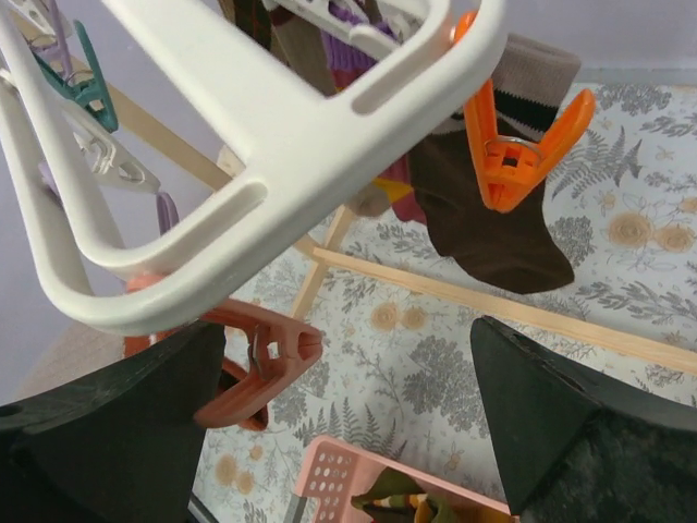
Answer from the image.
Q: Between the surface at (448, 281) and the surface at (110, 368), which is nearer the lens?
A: The surface at (110, 368)
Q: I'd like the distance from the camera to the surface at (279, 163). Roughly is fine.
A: 96mm
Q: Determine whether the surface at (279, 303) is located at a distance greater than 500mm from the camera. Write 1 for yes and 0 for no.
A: 1
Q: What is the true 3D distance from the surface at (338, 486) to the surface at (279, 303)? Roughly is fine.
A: 283mm
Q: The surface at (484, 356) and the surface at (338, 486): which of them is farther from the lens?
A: The surface at (338, 486)
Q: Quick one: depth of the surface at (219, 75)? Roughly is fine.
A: 115mm
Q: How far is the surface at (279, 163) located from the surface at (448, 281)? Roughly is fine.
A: 497mm
